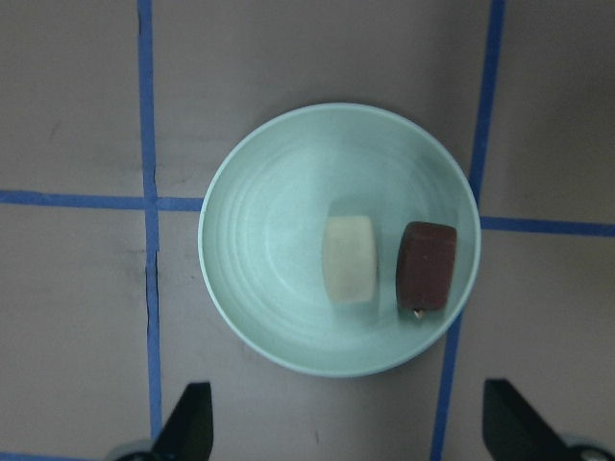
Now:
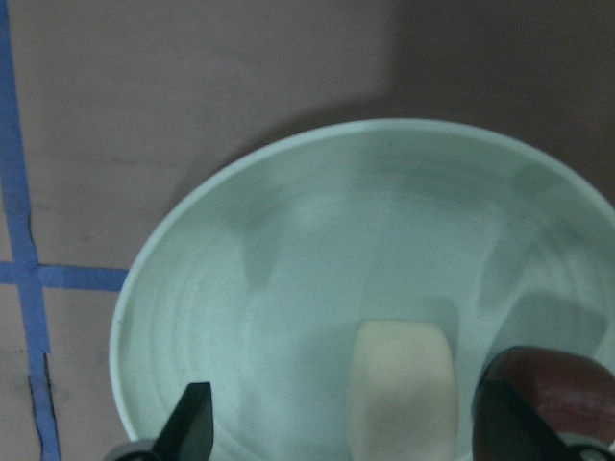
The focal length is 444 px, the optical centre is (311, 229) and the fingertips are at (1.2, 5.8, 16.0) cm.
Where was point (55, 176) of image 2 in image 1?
[169, 148]
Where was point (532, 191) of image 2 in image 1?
[406, 141]
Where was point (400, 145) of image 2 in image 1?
[336, 118]
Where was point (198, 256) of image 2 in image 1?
[240, 185]
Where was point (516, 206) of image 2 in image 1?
[400, 150]
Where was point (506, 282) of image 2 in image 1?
[402, 192]
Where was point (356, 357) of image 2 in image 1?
[325, 236]
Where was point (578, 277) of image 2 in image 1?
[439, 187]
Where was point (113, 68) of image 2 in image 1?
[198, 94]
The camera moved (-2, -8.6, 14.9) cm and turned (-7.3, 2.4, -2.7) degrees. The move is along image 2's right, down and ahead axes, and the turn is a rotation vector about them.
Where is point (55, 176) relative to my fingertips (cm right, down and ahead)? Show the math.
Same point in image 1: (169, 148)
Lens distortion: small
Without the rotation = (169, 148) rotated by (7.3, -2.4, 2.7) degrees = (149, 79)
Parallax in y = 79 - 176 = -97 px
Pixels from centre = 79 - 229 = -150 px
Depth = (focal length * move down - pixels from centre * move ahead) / parallax = (444 * (-8.6) - (-150) * 14.9) / (-97) = (-3818.4 - (-2235)) / (-97) = -1583.4 / (-97) = 16.3 cm
Right of the camera = (x - centre x) * depth / focal length = (55 - 311) * 16.3 / 444 = -9.4 cm
Down from the camera = (y - centre y) * depth / focal length = (176 - 229) * 16.3 / 444 = -1.9 cm
From the fingertips = (right, down, depth) - fingertips = (-9.4, -1.9, 16.3) - (1.2, 5.8, 16.0) = (-10.6, -7.7, 0.3) cm
Between the fingers? no
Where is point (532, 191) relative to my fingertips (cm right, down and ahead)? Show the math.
Same point in image 1: (406, 141)
Lens distortion: small
Without the rotation = (406, 141) rotated by (7.3, -2.4, 2.7) degrees = (395, 86)
Parallax in x = 395 - 532 = -137 px
Pixels from centre = 395 - 311 = 84 px
Depth = (focal length * move right - pixels from centre * move ahead) / parallax = (444 * (-2) - 84 * 14.9) / (-137) = (-888 - 1251.6) / (-137) = -2139.6 / (-137) = 15.6 cm
Right of the camera = (x - centre x) * depth / focal length = (532 - 311) * 15.6 / 444 = 7.8 cm
Down from the camera = (y - centre y) * depth / focal length = (191 - 229) * 15.6 / 444 = -1.3 cm
From the fingertips = (right, down, depth) - fingertips = (7.8, -1.3, 15.6) - (1.2, 5.8, 16.0) = (6.6, -7.1, -0.4) cm
Between the fingers? no
